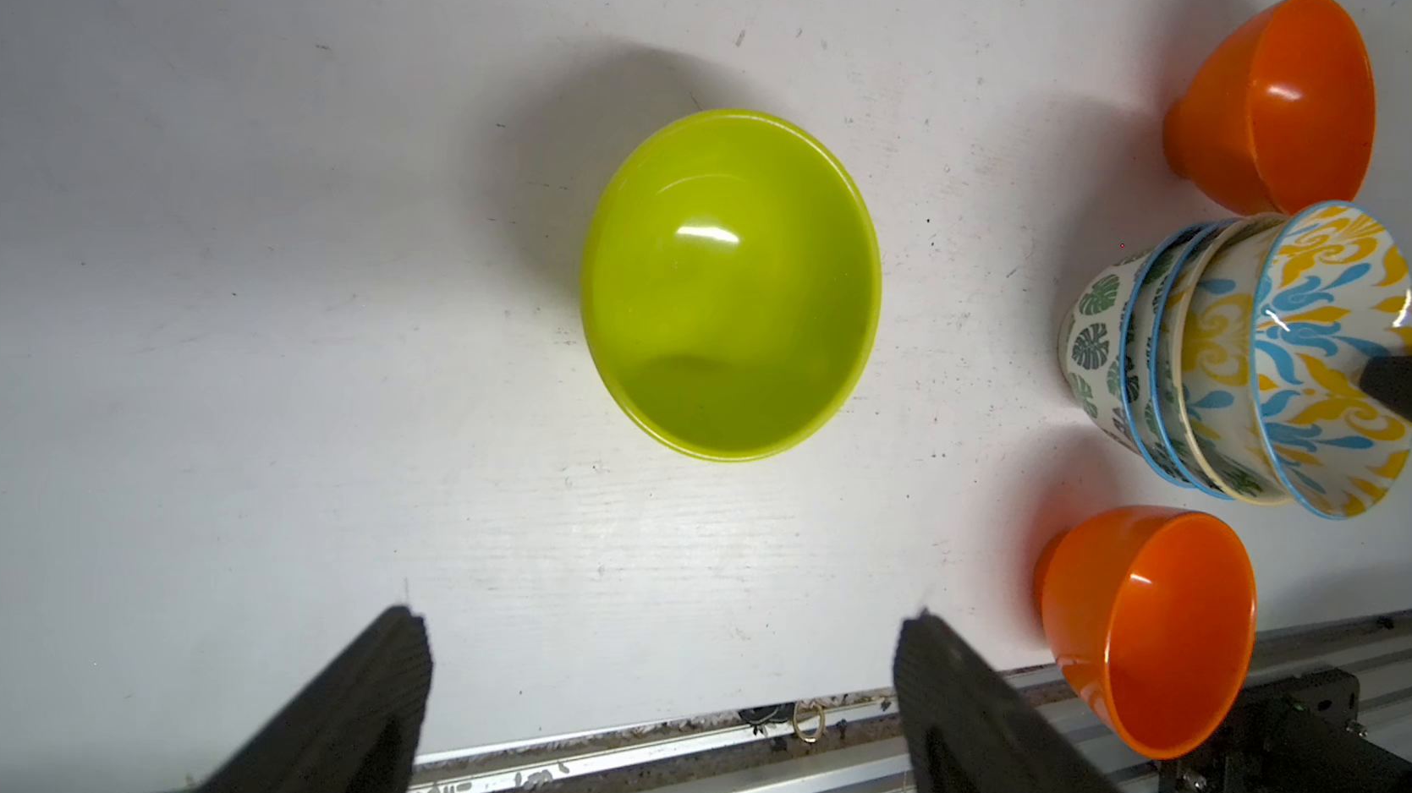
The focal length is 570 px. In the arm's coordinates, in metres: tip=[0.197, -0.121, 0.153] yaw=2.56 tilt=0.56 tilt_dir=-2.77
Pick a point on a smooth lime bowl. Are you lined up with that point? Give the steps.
Smooth lime bowl: at (731, 259)
Going straight down, the gripper lands at: (548, 439)
Error right in the picture: about 0.073 m
Error up in the picture: about 0.069 m
Picture right, in the arm's axes = (cos(yaw), sin(yaw)) = (cos(2.56), sin(2.56)) = (-0.836, 0.549)
Picture up, in the arm's axes = (-sin(yaw), cos(yaw)) = (-0.549, -0.836)
Move = error right * picture right + error up * picture up = 0.073 * (-0.836, 0.549) + 0.069 * (-0.549, -0.836) = (-0.099, -0.018) m
Goal = tip + move = (0.197, -0.121) + (-0.099, -0.018) = (0.098, -0.139) m
Distance to move = sqrt((-0.099)^2 + (-0.018)^2) = 0.101 m
Lined up (within 0.02 m)? 0.101 >= 0.02, so no
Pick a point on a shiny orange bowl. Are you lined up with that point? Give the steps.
Shiny orange bowl: at (1148, 598)
Going straight down, the gripper lands at: (548, 439)
Error right in the picture: about 0.319 m
Error up in the picture: about -0.099 m
Picture right, in the arm's axes = (cos(yaw), sin(yaw)) = (cos(2.56), sin(2.56)) = (-0.836, 0.549)
Picture up, in the arm's axes = (-sin(yaw), cos(yaw)) = (-0.549, -0.836)
Move = error right * picture right + error up * picture up = 0.319 * (-0.836, 0.549) + (-0.099) * (-0.549, -0.836) = (-0.212, 0.258) m
Goal = tip + move = (0.197, -0.121) + (-0.212, 0.258) = (-0.015, 0.137) m
Distance to move = sqrt((-0.212)^2 + 0.258^2) = 0.334 m
Lined up (within 0.02 m)? 0.334 >= 0.02, so no
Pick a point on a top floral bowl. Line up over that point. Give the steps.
Top floral bowl: at (1334, 302)
Going straight down, the gripper lands at: (548, 439)
Error right in the picture: about 0.342 m
Error up in the picture: about 0.053 m
Picture right, in the arm's axes = (cos(yaw), sin(yaw)) = (cos(2.56), sin(2.56)) = (-0.836, 0.549)
Picture up, in the arm's axes = (-sin(yaw), cos(yaw)) = (-0.549, -0.836)
Move = error right * picture right + error up * picture up = 0.342 * (-0.836, 0.549) + 0.053 * (-0.549, -0.836) = (-0.315, 0.143) m
Goal = tip + move = (0.197, -0.121) + (-0.315, 0.143) = (-0.118, 0.022) m
Distance to move = sqrt((-0.315)^2 + 0.143^2) = 0.346 m
Lined up to begin with (within 0.02 m)? 0.346 >= 0.02, so no
